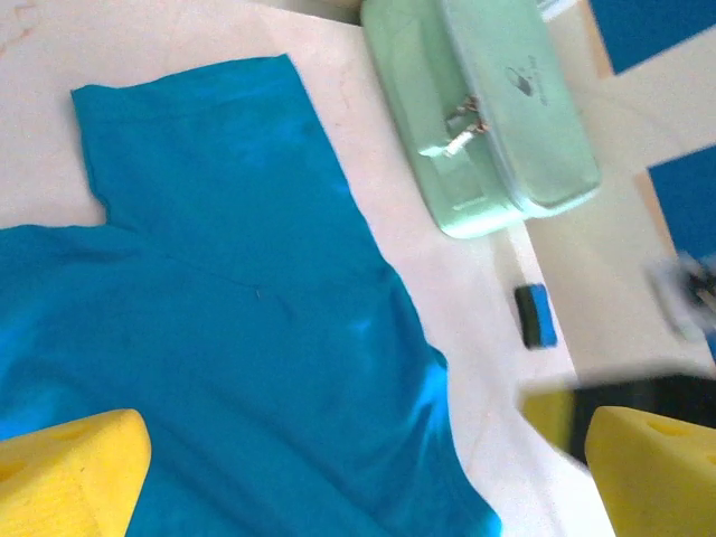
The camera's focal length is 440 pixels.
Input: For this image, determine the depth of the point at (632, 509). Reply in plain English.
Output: The point at (632, 509) is at a depth of 8.0 cm.
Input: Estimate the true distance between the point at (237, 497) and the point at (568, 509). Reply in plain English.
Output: The distance from the point at (237, 497) to the point at (568, 509) is 39.0 cm.
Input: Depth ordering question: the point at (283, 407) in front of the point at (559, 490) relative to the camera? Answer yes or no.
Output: Yes
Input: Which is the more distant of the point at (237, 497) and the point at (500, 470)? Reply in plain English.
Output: In this photo, of the point at (237, 497) and the point at (500, 470), the more distant one is the point at (500, 470).
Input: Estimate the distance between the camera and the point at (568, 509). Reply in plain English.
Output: The point at (568, 509) sits 45.6 cm from the camera.
